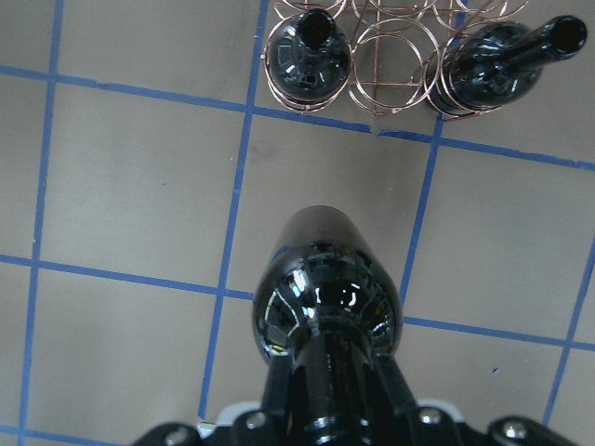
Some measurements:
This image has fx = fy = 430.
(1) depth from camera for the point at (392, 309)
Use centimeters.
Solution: The camera is 19.8 centimeters from the point at (392, 309).
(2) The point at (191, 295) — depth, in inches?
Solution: Roughly 22.4 inches from the viewpoint.
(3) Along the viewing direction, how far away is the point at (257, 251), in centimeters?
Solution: 56.1 centimeters.
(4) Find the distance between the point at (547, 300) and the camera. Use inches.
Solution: Estimated at 22.7 inches.
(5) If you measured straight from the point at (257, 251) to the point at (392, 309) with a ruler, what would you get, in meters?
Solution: About 0.376 meters.
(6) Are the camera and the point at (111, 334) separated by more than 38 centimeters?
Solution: Yep
